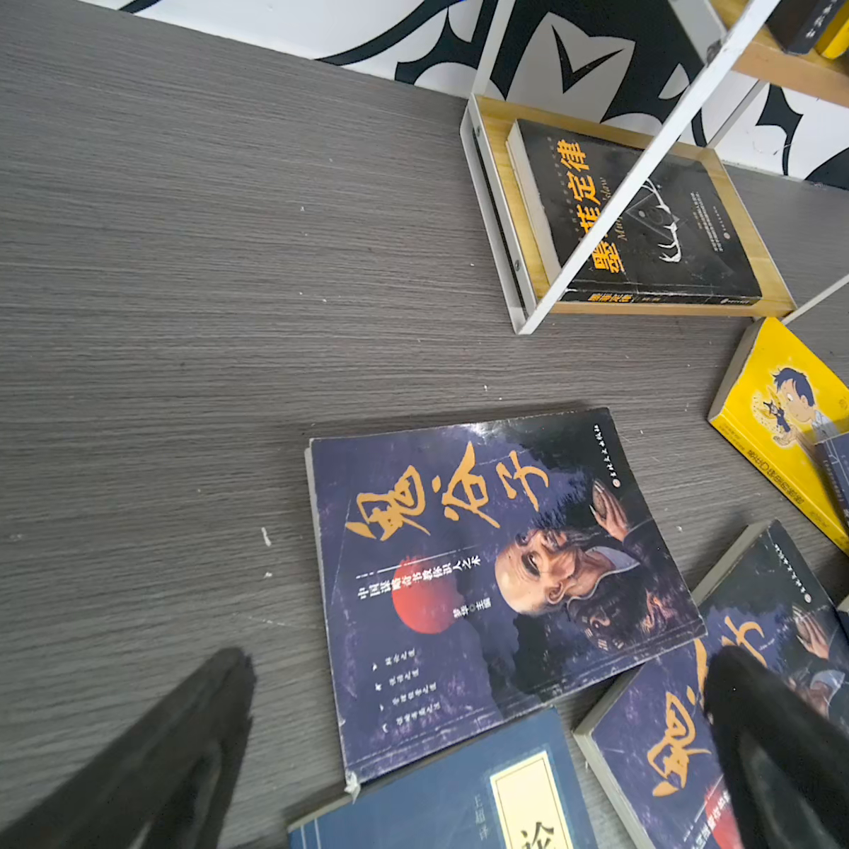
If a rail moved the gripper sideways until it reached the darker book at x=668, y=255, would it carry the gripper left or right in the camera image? Right.
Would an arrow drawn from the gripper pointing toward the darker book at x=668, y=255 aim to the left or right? Right.
